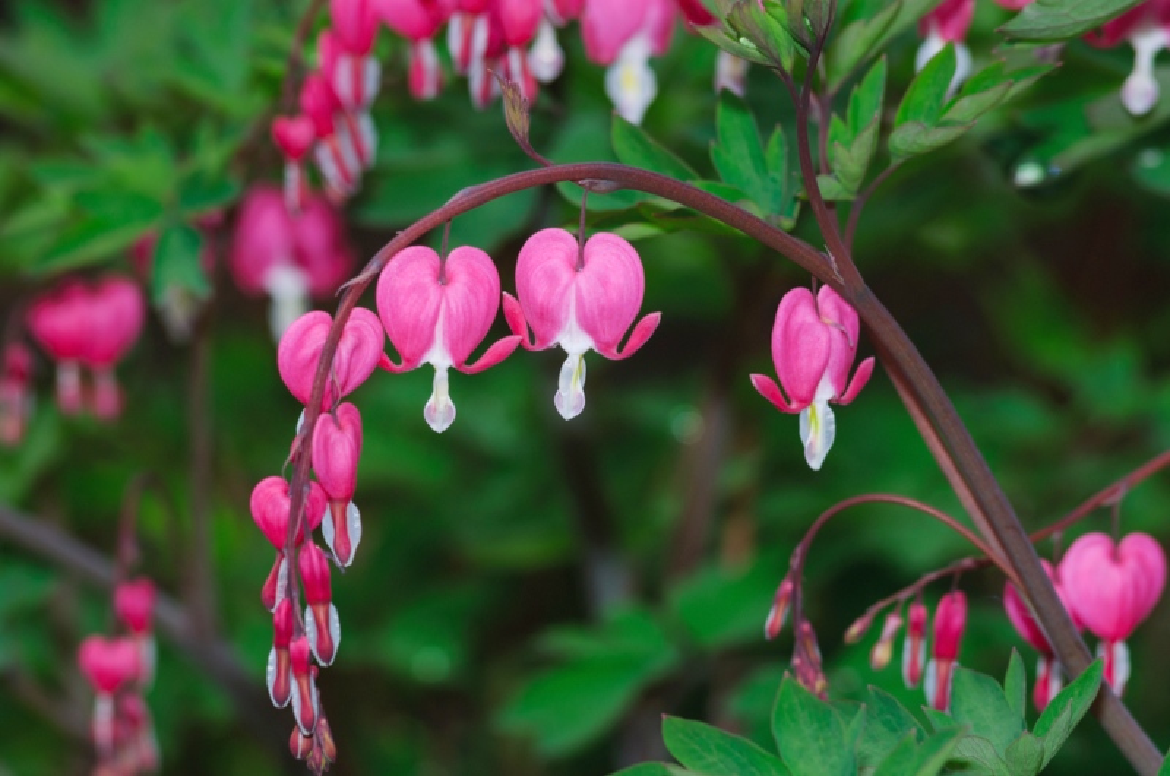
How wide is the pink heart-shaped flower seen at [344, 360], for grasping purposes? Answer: Something like 0.8 inches.
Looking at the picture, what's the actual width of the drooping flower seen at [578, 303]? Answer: 1.1 inches, roughly.
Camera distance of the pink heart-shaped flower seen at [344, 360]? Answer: The pink heart-shaped flower seen at [344, 360] sits about 12.8 inches away.
